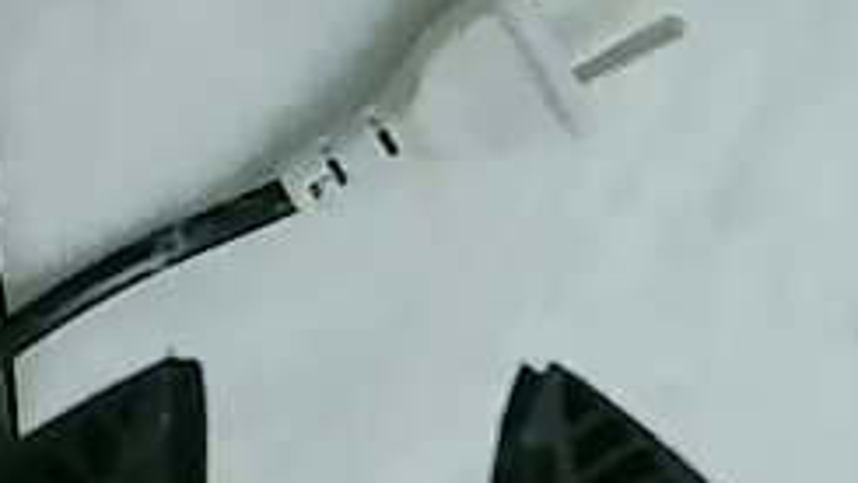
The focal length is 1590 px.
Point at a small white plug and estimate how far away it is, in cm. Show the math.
Location: (509, 68)
Opposite edges: (287, 190), (628, 11)
Size in the image = √((628 − 287)² + (190 − 11)²) = 385 px
Actual size ≈ 5.0 cm
Depth = focal length × actual size / size in the image = 1590 × 5.0 / 385 = 20.6 cm
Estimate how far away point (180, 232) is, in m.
0.205
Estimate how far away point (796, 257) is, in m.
0.221
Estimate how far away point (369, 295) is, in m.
0.213
